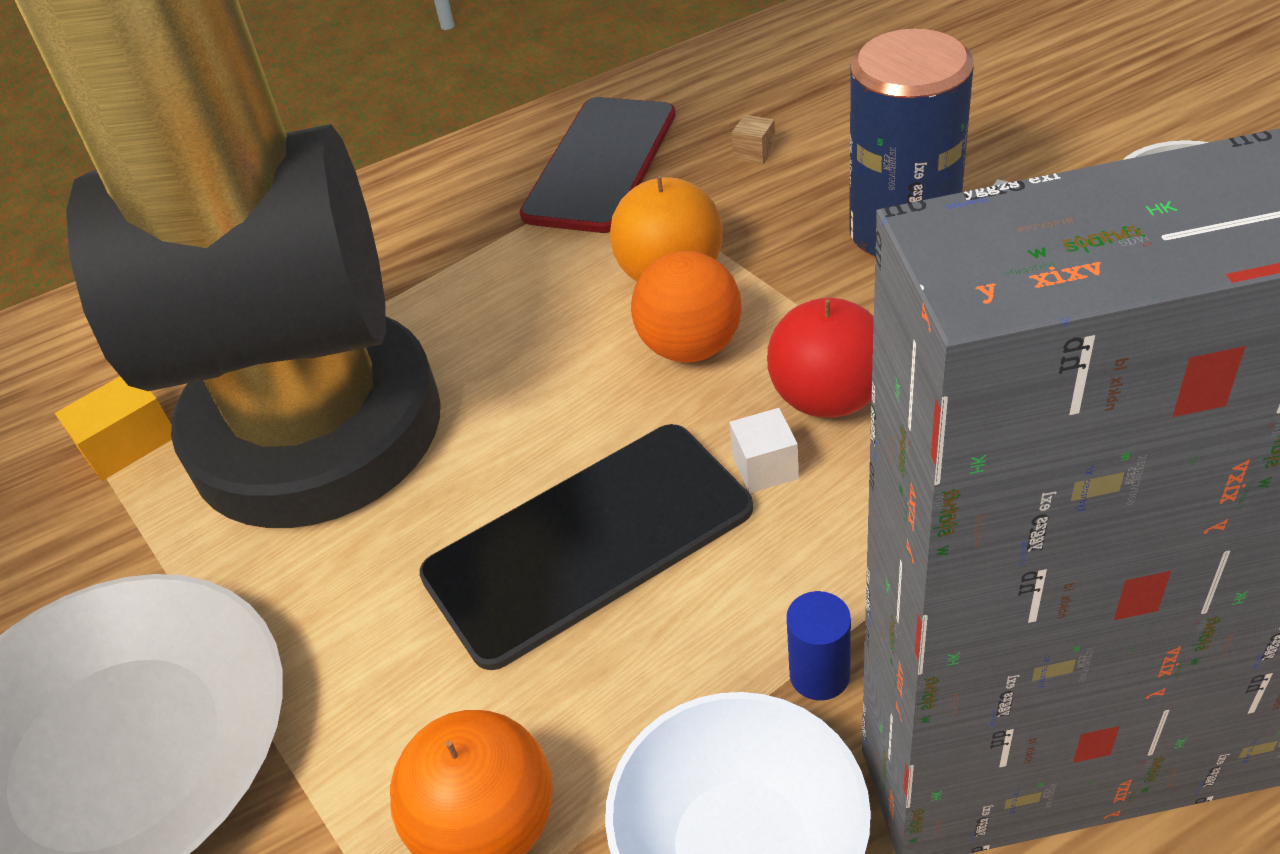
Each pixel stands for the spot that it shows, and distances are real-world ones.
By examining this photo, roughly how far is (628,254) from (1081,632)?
39.8 cm

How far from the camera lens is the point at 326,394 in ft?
2.085

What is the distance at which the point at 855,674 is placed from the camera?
555mm

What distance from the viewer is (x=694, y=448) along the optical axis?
64.8 cm

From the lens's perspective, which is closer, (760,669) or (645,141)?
(760,669)

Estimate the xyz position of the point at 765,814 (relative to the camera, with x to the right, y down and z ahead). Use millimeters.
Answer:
(52, 161, 511)

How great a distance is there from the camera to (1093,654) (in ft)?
1.298

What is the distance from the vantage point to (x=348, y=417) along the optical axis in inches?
25.79

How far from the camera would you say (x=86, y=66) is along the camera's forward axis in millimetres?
497

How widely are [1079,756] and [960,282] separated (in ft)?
0.759

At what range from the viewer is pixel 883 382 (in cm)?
35.1

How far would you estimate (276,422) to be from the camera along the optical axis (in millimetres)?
634

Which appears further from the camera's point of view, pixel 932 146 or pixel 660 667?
pixel 932 146

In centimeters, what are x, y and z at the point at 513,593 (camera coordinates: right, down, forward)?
(-6.1, 8.1, 59.8)

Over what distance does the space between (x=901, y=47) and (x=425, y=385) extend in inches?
12.66

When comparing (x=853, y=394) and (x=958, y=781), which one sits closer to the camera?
(x=958, y=781)

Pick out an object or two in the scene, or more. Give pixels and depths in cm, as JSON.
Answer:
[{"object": "block", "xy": [115, 426], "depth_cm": 68.2}]

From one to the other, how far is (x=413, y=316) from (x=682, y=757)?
0.356 meters
